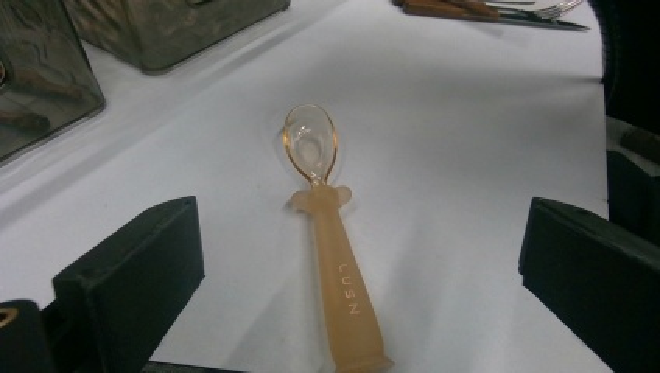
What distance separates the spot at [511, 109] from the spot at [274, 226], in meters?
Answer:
About 0.192 m.
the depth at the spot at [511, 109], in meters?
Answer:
About 0.240 m.
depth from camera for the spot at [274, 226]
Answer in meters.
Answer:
About 0.152 m.
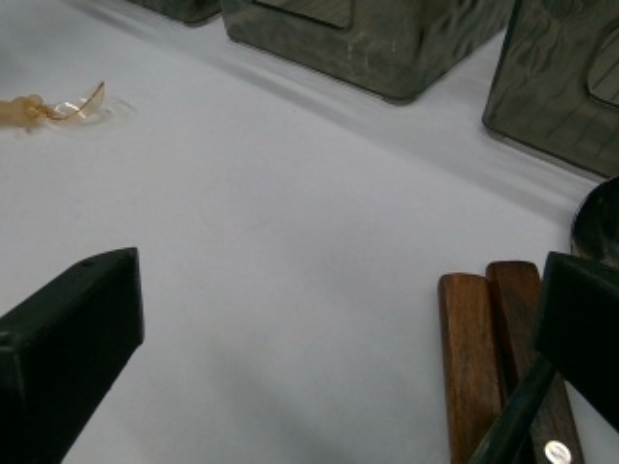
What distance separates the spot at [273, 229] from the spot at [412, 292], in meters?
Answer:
About 0.061 m.
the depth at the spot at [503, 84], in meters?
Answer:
About 0.179 m.
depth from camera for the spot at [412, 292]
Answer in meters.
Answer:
About 0.150 m.
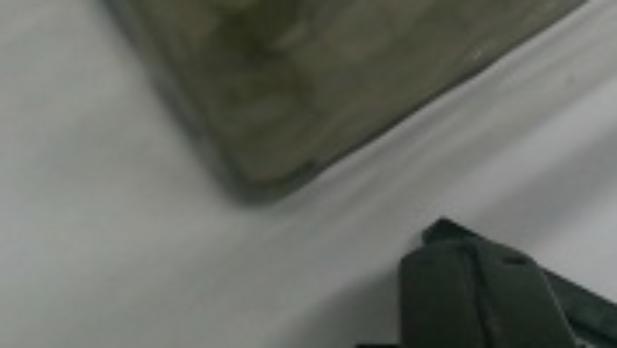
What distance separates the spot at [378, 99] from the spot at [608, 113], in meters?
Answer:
About 0.040 m.
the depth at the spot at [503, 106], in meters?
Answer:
About 0.127 m.
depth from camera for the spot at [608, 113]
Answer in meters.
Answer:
About 0.124 m.
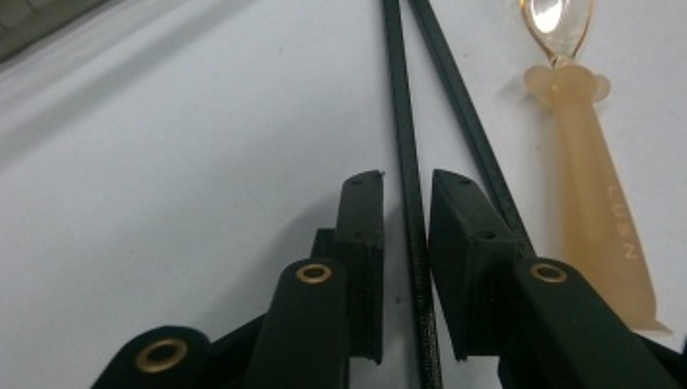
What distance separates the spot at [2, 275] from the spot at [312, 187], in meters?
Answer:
About 0.081 m.
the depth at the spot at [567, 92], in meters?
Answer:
About 0.119 m.
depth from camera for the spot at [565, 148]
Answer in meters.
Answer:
About 0.111 m.
